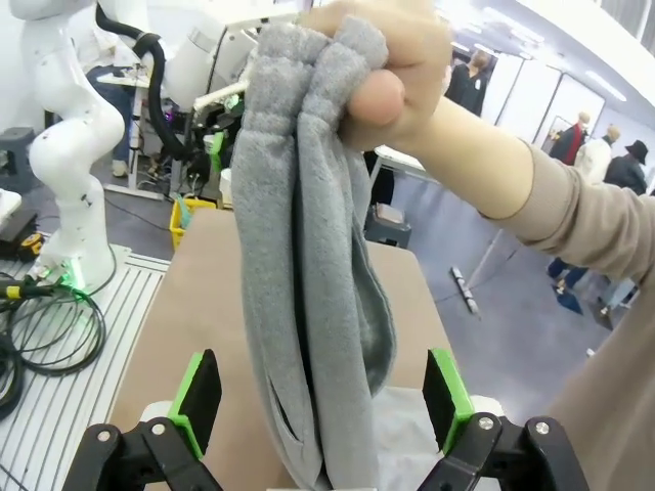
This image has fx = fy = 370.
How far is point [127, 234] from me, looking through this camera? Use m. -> 2.007
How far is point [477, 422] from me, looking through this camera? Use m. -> 0.091
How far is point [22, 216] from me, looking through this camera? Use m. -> 0.762
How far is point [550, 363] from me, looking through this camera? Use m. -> 2.103
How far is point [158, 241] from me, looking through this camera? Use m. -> 2.051
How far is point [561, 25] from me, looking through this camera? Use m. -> 2.942
